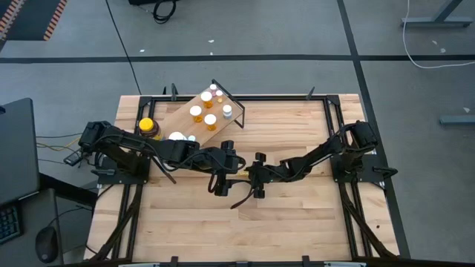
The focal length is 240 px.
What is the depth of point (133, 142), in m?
0.65
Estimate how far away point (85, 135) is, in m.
0.66
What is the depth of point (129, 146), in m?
0.65
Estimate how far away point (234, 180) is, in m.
0.78
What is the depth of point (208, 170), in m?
0.72
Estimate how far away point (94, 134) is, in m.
0.67
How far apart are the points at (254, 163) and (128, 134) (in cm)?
49.7
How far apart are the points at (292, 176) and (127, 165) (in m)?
0.61
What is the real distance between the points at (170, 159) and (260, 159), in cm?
40.4
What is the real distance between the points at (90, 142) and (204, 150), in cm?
32.4
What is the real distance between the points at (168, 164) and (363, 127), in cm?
56.8
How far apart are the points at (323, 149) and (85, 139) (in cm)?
69.7
